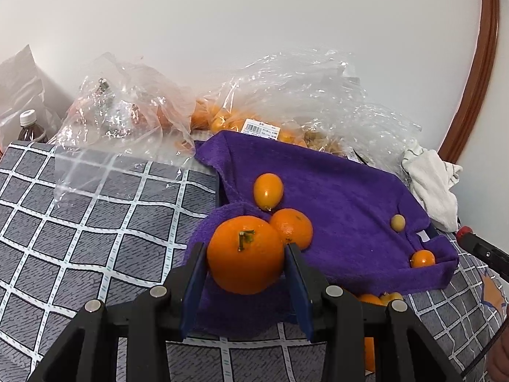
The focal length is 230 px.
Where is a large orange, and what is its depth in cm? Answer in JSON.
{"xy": [245, 250], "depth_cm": 10.3}
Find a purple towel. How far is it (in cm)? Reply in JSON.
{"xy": [350, 200], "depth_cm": 29.8}
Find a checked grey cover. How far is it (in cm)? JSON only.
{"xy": [80, 247], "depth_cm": 14.1}
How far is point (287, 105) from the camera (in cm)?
38.5
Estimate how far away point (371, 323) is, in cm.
6.1
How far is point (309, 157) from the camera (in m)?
0.313
